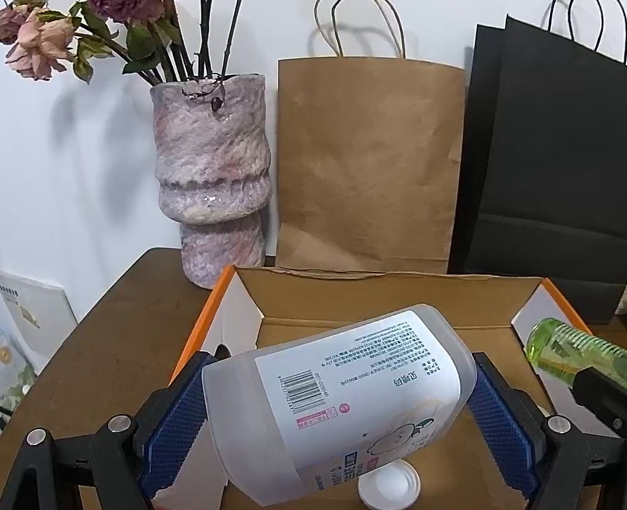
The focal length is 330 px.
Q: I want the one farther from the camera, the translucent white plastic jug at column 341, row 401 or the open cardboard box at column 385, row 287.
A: open cardboard box
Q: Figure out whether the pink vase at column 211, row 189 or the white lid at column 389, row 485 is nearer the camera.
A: white lid
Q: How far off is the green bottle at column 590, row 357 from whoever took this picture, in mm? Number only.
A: 117
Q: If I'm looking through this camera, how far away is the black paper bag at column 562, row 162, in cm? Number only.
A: 25.2
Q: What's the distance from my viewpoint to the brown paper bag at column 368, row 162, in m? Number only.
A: 0.333
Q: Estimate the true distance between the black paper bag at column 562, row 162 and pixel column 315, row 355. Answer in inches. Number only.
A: 12.4
